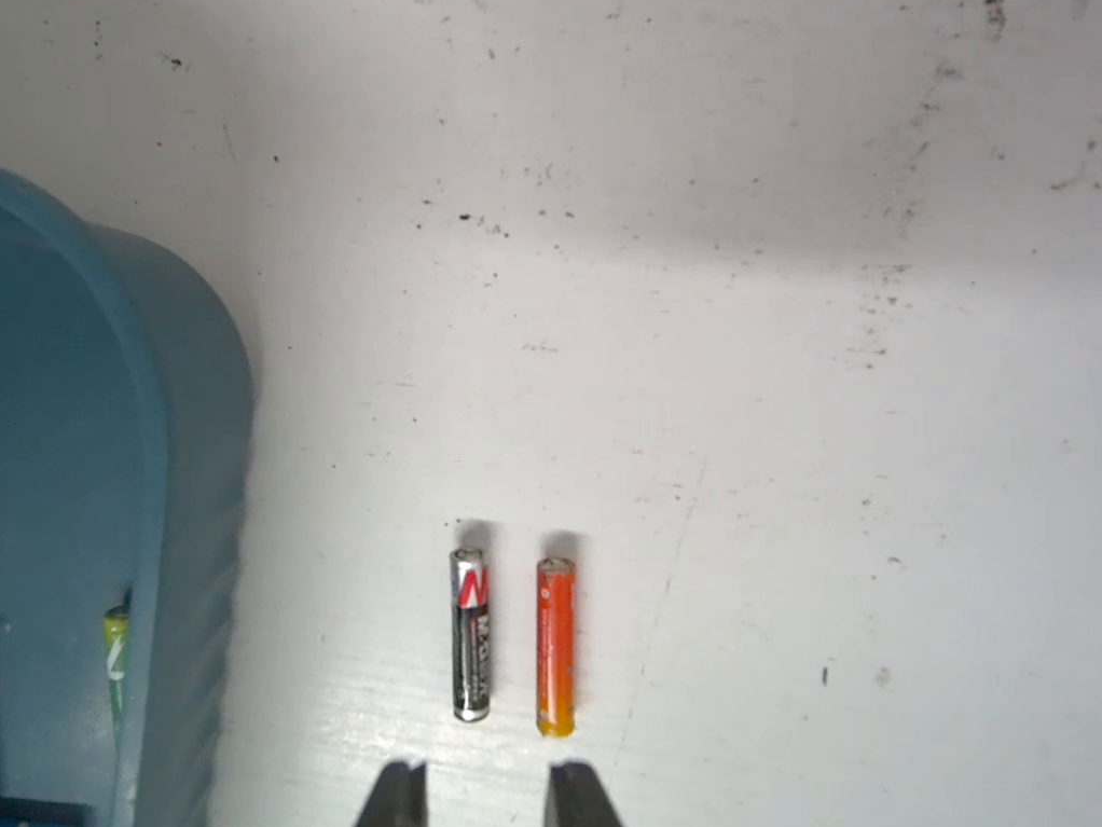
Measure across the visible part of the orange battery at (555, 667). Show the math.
Real size ≈ 4.5 cm
Edge pixels: (555, 737), (556, 558)
Size in the image = √((556 − 555)² + (737 − 558)²) = 179 px
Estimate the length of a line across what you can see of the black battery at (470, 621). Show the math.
Real size ≈ 4.4 cm
Edge pixels: (469, 548), (473, 721)
Size in the image = √((473 − 469)² + (721 − 548)²) = 173 px
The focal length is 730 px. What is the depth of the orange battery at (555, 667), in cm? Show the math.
Depth = focal length × real size / size in the image = 730 × 4.5 / 179 = 18.4 cm
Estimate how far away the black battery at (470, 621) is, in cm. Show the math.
Depth = focal length × real size / size in the image = 730 × 4.4 / 173 = 18.6 cm
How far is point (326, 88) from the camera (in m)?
0.186
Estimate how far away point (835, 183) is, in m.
0.174
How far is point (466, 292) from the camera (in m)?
0.187
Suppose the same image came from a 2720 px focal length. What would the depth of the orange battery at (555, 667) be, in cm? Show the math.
Depth = focal length × real size / size in the image = 2720 × 4.5 / 179 = 68.4 cm
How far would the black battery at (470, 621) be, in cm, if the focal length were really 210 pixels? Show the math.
Depth = focal length × real size / size in the image = 210 × 4.4 / 173 = 5.3 cm
